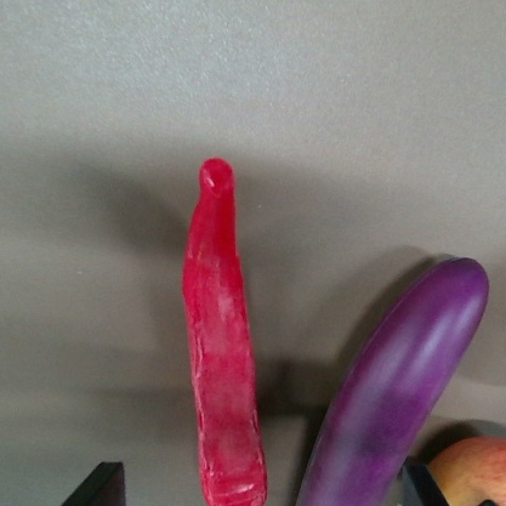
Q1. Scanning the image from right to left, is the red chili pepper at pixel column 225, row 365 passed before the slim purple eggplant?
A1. no

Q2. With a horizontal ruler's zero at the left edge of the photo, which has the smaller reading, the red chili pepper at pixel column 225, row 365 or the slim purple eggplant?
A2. the red chili pepper

